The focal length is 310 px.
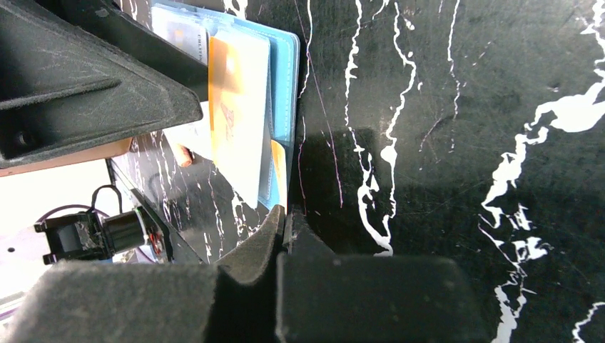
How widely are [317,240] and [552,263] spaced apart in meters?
0.07

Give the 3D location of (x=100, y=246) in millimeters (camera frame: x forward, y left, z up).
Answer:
(460, 304, -107)

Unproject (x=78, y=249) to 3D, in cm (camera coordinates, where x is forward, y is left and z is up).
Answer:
(43.7, 32.0, -10.6)

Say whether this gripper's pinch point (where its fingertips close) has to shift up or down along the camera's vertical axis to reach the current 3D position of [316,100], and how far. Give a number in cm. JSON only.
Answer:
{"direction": "up", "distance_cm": 5.2}

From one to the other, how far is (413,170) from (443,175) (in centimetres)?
1.1

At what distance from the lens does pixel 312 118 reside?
149mm

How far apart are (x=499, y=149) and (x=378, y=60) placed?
0.05m

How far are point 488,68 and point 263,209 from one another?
151 millimetres

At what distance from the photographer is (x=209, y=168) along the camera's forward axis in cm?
26.4

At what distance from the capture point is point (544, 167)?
0.269ft

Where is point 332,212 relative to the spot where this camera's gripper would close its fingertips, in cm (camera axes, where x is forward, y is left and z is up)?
(0.4, -2.3, -0.1)

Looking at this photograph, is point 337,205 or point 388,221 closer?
point 388,221

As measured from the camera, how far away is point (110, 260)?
1.555 feet

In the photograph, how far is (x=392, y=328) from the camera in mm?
29

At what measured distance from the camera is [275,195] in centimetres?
18.0

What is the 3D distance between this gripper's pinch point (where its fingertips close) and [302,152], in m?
0.03

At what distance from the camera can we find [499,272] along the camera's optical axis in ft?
0.32

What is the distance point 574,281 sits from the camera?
0.08 meters

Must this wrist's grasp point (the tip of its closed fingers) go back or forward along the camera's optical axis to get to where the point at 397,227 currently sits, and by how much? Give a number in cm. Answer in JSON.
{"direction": "back", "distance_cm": 2.4}

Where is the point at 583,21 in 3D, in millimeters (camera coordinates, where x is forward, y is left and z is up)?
(70, -64, 35)

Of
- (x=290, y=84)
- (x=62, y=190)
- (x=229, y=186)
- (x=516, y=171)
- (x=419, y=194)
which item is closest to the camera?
(x=516, y=171)

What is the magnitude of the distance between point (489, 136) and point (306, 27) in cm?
8.9

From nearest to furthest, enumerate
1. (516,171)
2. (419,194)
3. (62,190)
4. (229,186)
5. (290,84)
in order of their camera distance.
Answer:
(516,171)
(419,194)
(290,84)
(229,186)
(62,190)

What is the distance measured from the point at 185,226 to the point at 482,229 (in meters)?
0.34

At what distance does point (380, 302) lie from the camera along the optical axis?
0.03m

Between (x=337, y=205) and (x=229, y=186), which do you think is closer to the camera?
(x=337, y=205)
